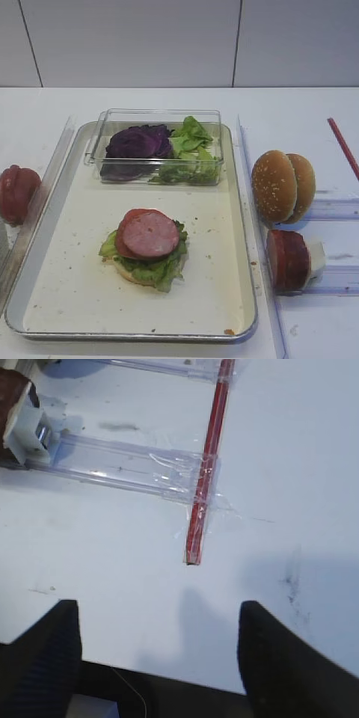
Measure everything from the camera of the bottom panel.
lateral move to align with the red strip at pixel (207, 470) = Right: 3.7 cm.
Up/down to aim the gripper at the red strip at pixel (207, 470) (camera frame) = Up.
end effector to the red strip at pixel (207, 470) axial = 17.7 cm.
